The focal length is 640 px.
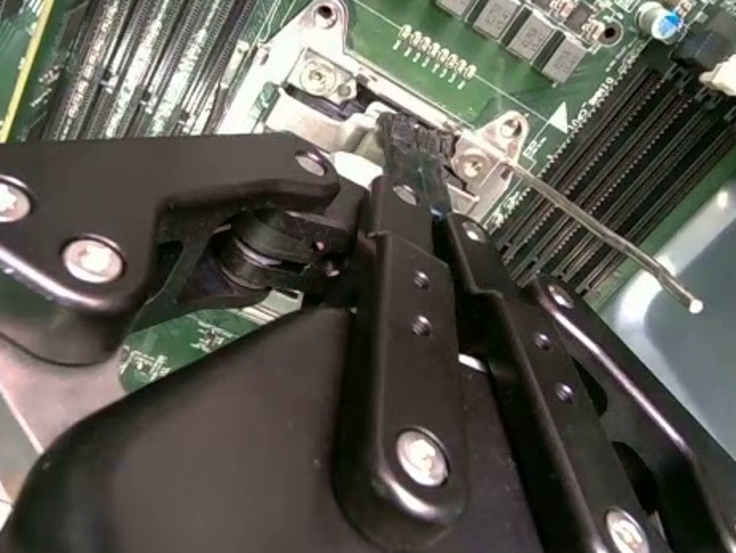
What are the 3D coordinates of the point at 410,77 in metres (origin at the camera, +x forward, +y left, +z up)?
(0.156, -0.011, 0.050)

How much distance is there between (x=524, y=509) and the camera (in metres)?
0.078

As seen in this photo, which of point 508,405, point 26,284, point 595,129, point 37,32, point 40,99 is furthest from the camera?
point 595,129

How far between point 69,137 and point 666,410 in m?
0.148

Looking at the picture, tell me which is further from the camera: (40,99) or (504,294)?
(40,99)

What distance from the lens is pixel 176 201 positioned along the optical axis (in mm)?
87

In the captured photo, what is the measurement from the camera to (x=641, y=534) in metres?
0.074

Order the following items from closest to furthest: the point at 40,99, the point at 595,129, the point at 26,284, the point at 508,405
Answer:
the point at 26,284
the point at 508,405
the point at 40,99
the point at 595,129

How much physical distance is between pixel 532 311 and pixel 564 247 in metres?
0.085

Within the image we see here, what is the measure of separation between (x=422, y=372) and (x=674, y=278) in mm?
135

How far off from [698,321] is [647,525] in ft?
0.379

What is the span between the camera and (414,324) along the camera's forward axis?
89mm

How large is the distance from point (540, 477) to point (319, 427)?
0.094 feet

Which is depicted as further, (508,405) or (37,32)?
(37,32)

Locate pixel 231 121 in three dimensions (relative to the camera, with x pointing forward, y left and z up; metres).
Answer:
(0.160, 0.035, 0.040)

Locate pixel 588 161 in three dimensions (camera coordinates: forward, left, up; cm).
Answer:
(17.1, -6.0, 3.1)

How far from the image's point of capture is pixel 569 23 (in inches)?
5.88

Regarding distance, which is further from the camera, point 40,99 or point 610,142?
point 610,142

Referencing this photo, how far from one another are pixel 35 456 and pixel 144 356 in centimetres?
14.8

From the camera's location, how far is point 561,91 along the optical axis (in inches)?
6.30

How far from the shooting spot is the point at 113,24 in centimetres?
14.3

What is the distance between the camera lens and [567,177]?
17.2cm

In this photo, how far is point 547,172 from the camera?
0.173 metres
